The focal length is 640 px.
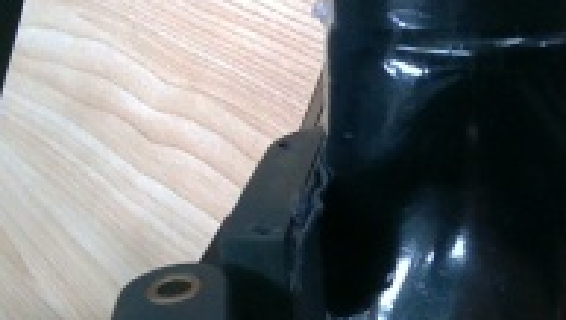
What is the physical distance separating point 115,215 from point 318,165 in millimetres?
239

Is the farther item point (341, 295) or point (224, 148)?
point (224, 148)

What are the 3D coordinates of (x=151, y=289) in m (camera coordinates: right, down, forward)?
(-0.014, 0.014, 0.074)

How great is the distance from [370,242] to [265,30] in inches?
7.09

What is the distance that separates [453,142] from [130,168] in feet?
0.818

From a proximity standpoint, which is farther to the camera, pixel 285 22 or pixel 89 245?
pixel 89 245

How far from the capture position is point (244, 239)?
0.074 metres

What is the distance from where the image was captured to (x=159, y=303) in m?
0.071

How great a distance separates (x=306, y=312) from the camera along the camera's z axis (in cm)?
7.9

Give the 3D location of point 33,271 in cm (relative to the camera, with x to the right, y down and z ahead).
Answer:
(-12.5, 5.7, 36.3)

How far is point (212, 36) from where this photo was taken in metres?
0.269

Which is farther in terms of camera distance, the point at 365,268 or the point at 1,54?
the point at 1,54

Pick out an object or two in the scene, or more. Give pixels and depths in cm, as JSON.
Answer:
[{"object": "black bottle", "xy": [473, 83], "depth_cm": 7.0}]

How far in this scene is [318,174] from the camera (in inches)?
3.51

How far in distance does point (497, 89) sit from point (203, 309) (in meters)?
0.040

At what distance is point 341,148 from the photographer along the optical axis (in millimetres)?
83

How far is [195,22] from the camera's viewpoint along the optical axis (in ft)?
0.904

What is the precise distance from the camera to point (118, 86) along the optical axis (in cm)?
31.1
